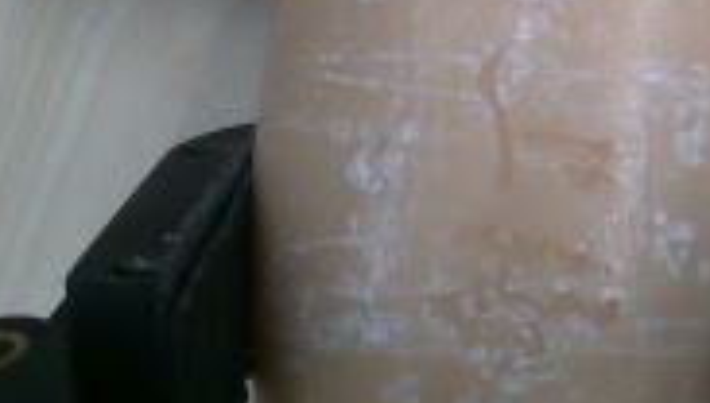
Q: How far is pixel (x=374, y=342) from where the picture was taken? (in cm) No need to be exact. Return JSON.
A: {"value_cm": 8}
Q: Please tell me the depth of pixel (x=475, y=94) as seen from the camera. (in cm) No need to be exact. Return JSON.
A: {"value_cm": 7}
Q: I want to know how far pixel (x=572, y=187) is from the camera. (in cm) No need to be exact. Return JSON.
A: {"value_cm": 7}
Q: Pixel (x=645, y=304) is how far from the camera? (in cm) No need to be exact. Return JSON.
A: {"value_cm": 7}
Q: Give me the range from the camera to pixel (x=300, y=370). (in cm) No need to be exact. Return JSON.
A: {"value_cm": 8}
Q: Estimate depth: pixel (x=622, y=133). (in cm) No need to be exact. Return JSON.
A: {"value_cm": 7}
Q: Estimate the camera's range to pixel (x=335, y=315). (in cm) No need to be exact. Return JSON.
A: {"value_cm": 8}
